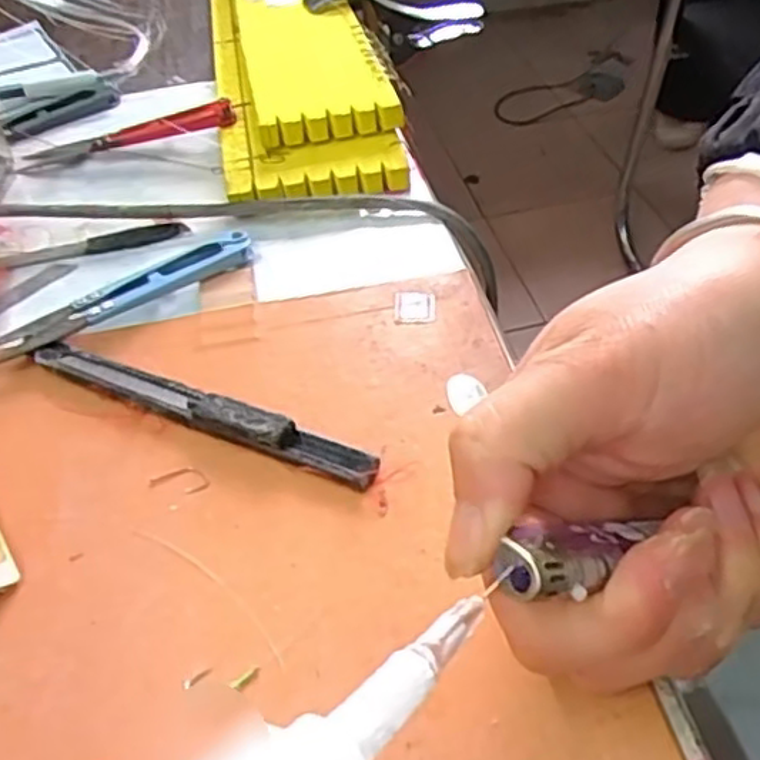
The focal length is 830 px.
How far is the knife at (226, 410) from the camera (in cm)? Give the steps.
Edges: (38, 348), (378, 474)
Real size across the line of sight ≈ 11.4 cm
Apparent size = √((378 − 38)² + (474 − 348)²) = 363 px
Distance = focal length × real size ÷ apparent size = 830 × 11.4 ÷ 363 = 26.1 cm
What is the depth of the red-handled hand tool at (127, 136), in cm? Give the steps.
Edges: (22, 160), (234, 110)
Real size across the line of sight ≈ 10.3 cm
Apparent size = √((234 − 22)² + (160 − 110)²) = 218 px
Distance = focal length × real size ÷ apparent size = 830 × 10.3 ÷ 218 = 39.2 cm
